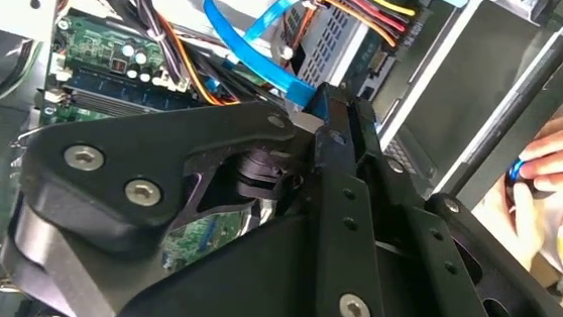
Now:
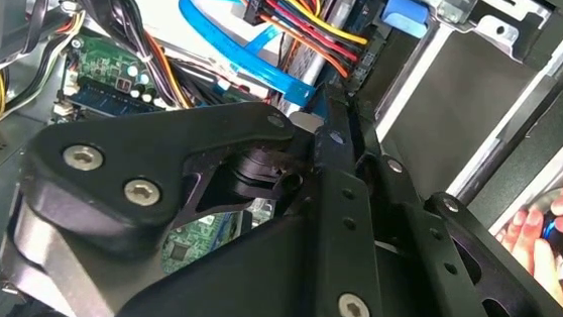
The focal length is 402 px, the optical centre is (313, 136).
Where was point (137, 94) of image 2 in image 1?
[135, 74]
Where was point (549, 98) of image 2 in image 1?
[562, 55]
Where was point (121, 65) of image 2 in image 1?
[114, 45]
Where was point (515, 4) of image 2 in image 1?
out of view
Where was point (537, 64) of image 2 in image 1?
[556, 26]
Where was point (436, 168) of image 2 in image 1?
[445, 123]
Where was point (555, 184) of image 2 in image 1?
hidden
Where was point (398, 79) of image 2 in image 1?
[432, 45]
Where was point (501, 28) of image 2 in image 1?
out of view
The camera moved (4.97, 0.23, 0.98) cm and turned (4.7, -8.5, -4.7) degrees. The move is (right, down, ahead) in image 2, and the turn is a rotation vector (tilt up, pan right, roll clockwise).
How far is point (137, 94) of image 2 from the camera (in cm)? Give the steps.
In image 1: (135, 74)
Lens distortion: small
Corrected for the turn = (135, 74) rotated by (-4.7, 8.5, 4.7) degrees = (208, 99)
Shift in x = 208 - 137 = 71 px
Pixels from centre = 208 - 313 = -105 px
Depth = (focal length * move right - pixels from centre * move ahead) / shift = (402 * 4.97 - (-105) * 0.98) / 71 = (1997.94 - (-102.9)) / 71 = 2100.84 / 71 = 29.6 cm
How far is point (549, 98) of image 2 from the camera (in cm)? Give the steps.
In image 1: (562, 55)
Lens distortion: small
Corrected for the turn = (562, 55) rotated by (-4.7, 8.5, 4.7) degrees = (655, 107)
Shift in x = 655 - 549 = 106 px
Pixels from centre = 655 - 313 = 342 px
Depth = (focal length * move right - pixels from centre * move ahead) / shift = (402 * 4.97 - 342 * 0.98) / 106 = (1997.94 - 335.16) / 106 = 1662.78 / 106 = 15.7 cm
